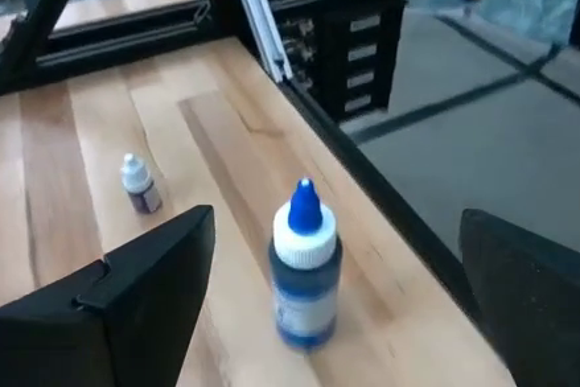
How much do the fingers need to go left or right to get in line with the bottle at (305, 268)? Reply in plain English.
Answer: 1.1 centimeters left.
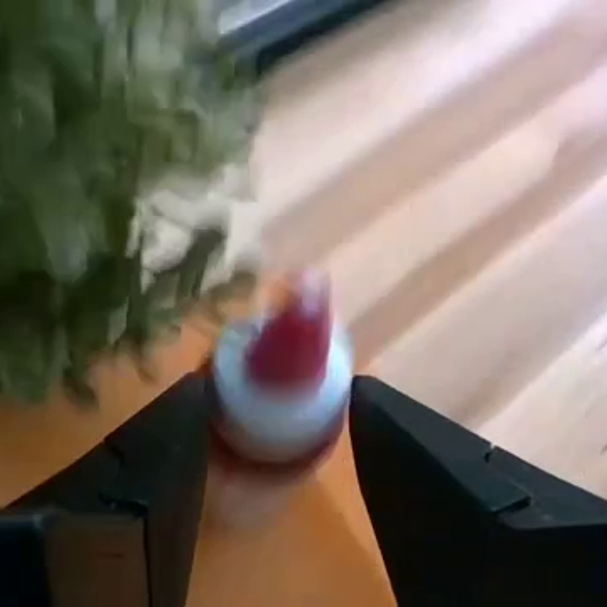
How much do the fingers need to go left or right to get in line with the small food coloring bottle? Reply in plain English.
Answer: 0.4 centimeters left.
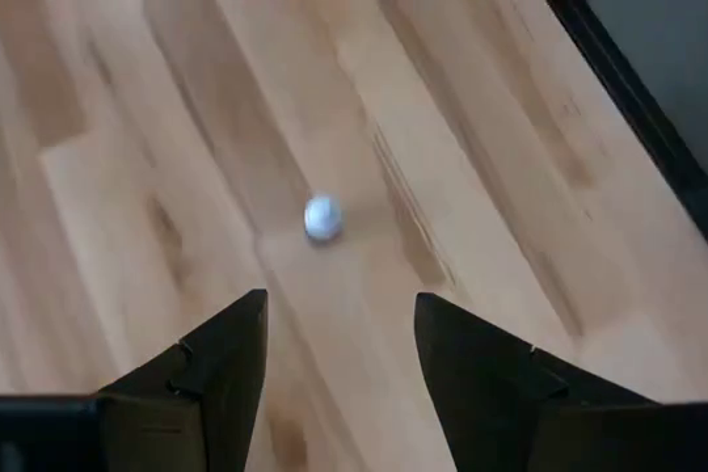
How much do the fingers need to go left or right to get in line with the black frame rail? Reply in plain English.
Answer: 19.2 centimeters right.
